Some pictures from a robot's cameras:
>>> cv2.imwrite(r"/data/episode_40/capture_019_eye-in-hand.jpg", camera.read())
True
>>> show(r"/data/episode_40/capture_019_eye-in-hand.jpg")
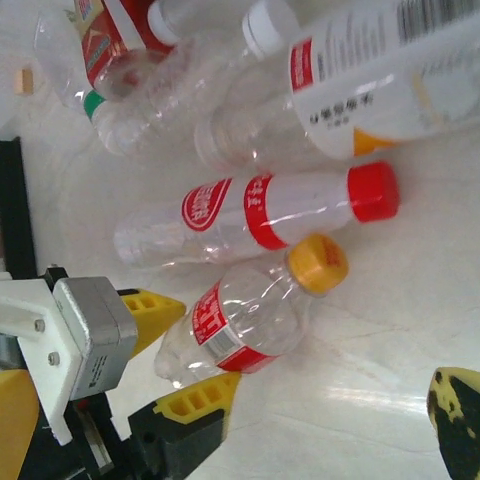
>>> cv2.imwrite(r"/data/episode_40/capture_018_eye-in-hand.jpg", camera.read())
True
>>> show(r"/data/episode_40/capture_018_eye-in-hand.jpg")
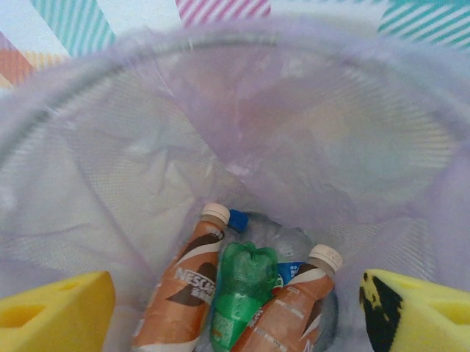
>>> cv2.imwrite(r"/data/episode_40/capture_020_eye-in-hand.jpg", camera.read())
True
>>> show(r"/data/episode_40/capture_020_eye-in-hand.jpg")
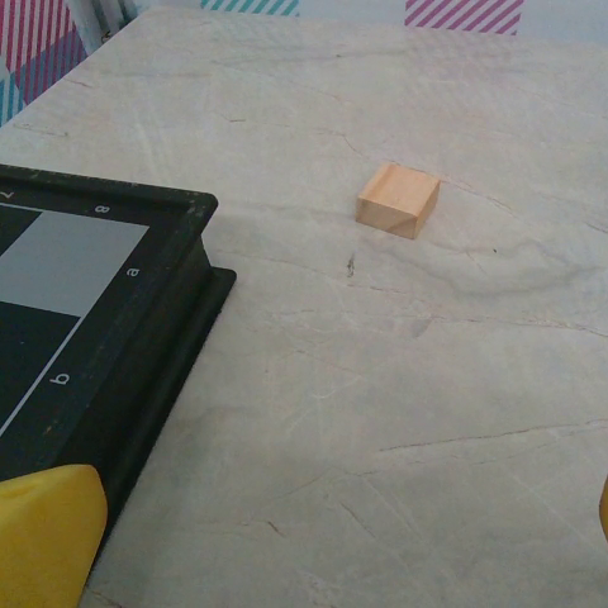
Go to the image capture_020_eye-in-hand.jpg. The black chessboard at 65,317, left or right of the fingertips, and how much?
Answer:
Close to 82mm left.
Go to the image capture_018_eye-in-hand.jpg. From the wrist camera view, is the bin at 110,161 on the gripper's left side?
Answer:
Yep
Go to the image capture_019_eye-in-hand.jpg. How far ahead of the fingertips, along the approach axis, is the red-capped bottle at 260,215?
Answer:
About 136mm.
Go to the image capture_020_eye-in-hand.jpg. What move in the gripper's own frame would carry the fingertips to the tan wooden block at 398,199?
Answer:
Go 22mm right, 18mm up and 151mm forward.
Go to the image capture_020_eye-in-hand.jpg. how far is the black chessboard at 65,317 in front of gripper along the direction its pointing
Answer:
Approximately 59mm.
